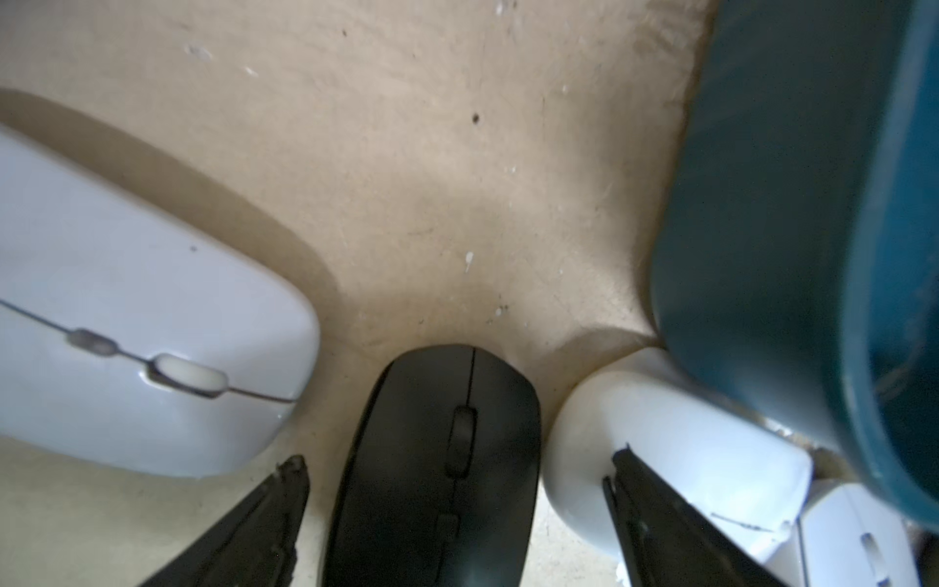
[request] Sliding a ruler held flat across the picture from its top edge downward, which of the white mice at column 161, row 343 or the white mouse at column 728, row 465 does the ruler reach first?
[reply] the white mice
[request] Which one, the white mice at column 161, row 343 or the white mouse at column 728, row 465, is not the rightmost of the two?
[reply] the white mice
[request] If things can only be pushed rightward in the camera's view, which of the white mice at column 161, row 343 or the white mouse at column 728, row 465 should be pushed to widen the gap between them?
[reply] the white mouse
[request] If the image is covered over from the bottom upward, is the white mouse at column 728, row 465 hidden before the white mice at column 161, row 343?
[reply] yes
